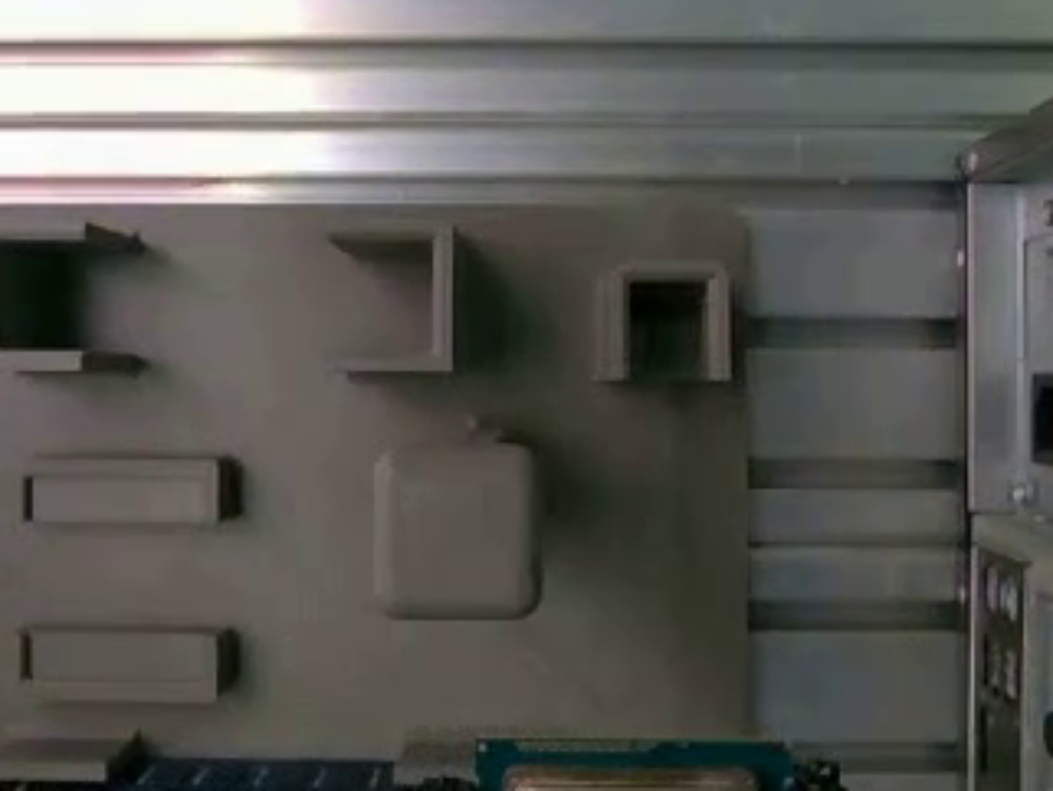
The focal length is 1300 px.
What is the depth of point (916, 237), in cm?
37.1
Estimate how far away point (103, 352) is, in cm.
34.1
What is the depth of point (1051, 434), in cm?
33.1
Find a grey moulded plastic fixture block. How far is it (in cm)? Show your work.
Position in the image: (664, 313)
Endpoints: (598, 324), (729, 324)
Apparent size = 729 - 598 = 131 px
True size ≈ 3.3 cm
Distance = focal length * true size / apparent size = 1300 * 3.3 / 131 = 32.7 cm
